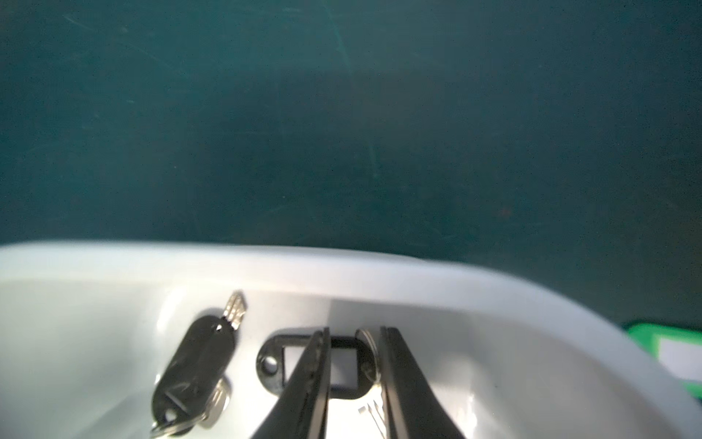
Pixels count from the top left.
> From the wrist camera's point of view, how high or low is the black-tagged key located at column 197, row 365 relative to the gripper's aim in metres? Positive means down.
+0.004
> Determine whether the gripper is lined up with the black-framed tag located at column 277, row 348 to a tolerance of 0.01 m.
no
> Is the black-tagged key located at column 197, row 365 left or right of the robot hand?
left
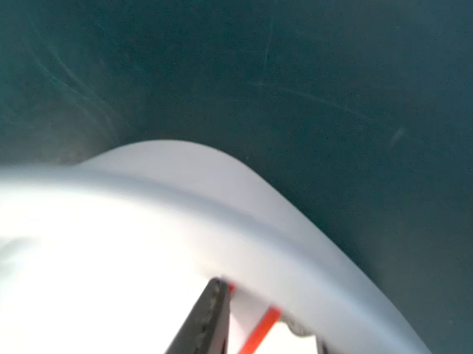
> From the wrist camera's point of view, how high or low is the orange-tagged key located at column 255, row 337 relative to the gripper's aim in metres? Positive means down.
+0.013
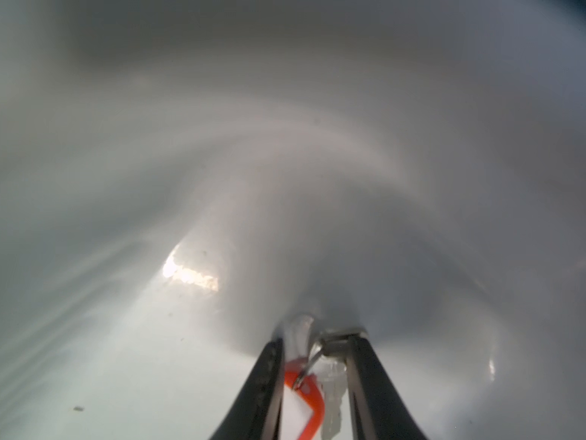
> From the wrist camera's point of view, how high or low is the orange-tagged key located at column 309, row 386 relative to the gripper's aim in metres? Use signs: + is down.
+0.004
